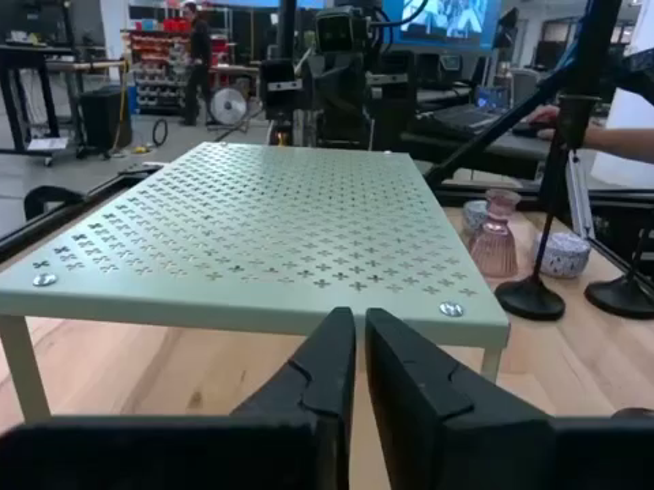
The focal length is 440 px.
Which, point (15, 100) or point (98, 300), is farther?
point (15, 100)

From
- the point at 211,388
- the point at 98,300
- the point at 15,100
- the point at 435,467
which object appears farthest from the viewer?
the point at 15,100

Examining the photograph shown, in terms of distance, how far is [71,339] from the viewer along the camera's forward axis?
1.248 ft

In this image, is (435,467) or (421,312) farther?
(421,312)

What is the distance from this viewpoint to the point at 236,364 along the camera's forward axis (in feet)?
1.21

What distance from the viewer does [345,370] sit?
0.07 meters

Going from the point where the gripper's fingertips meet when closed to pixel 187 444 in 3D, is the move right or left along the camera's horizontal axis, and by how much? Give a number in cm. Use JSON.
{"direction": "left", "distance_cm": 2.0}

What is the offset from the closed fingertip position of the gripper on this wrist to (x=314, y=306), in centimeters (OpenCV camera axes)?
(-1.4, 0.5, 6.8)

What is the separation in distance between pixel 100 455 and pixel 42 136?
4191mm

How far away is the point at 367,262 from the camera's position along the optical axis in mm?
216

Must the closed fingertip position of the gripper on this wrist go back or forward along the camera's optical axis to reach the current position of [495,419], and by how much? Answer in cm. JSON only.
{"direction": "back", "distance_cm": 5.2}

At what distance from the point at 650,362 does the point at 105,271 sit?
1.548 feet

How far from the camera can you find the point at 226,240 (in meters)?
0.23

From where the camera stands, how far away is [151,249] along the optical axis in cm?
21.6

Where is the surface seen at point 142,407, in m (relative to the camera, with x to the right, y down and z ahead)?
(-0.137, 0.121, 0.323)

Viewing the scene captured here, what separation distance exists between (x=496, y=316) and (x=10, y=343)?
0.20 metres

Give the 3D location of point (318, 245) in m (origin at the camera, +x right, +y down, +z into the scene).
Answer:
(-0.005, 0.000, 0.231)

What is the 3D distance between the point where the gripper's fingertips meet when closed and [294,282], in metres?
0.09

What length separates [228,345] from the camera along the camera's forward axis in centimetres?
39.0

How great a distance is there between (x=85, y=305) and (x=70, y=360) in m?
0.23

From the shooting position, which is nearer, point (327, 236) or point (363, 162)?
point (327, 236)

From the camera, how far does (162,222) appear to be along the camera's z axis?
0.816 feet

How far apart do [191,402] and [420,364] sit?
0.981 ft

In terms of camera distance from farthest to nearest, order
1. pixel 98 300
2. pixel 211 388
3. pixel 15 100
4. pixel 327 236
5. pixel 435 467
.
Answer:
1. pixel 15 100
2. pixel 211 388
3. pixel 327 236
4. pixel 98 300
5. pixel 435 467

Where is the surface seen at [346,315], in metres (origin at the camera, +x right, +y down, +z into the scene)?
(0.004, 0.016, 0.101)

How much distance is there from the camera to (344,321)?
3.79 inches

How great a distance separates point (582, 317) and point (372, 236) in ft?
1.18
